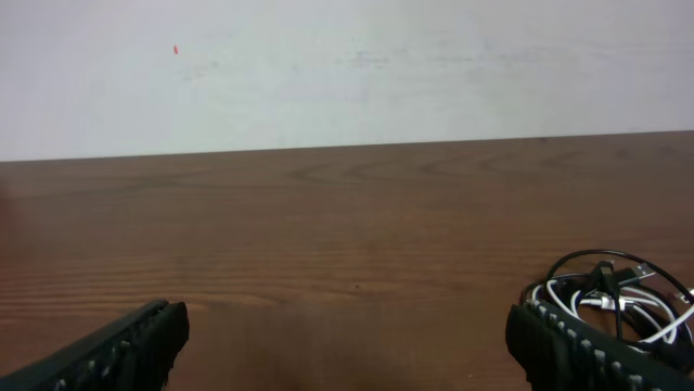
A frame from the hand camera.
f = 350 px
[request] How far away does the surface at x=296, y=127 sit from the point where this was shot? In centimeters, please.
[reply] 60.3 centimeters
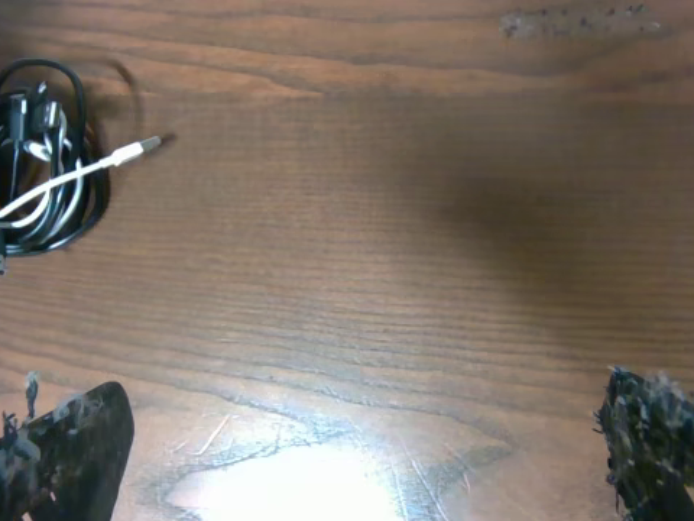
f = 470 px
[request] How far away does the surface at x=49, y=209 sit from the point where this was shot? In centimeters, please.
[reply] 25.8 centimeters
